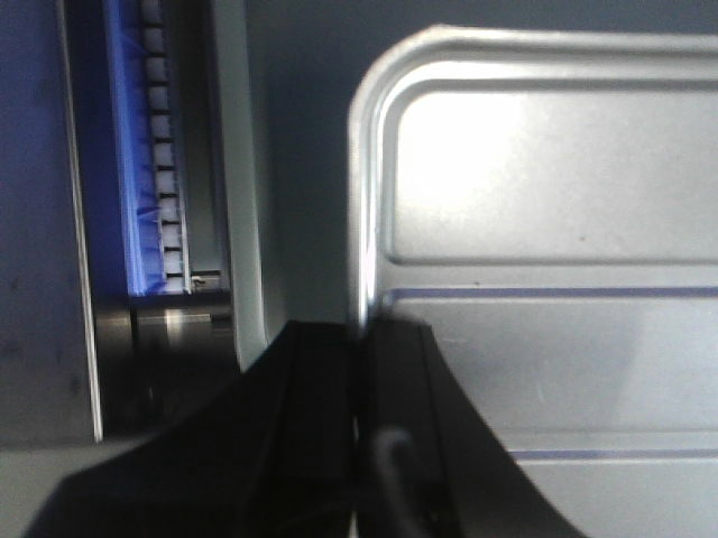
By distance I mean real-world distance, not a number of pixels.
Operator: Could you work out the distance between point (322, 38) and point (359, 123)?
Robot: Roughly 151 millimeters in a straight line.
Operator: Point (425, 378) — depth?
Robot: Roughly 93 millimeters from the viewpoint.
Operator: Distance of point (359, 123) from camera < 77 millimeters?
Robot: Nope.
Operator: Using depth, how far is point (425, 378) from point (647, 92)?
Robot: 78 millimeters
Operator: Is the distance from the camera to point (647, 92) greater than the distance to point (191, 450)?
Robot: Yep.
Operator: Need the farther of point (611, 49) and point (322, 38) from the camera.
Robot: That's point (322, 38).
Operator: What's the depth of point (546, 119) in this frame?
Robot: The depth is 118 millimeters.
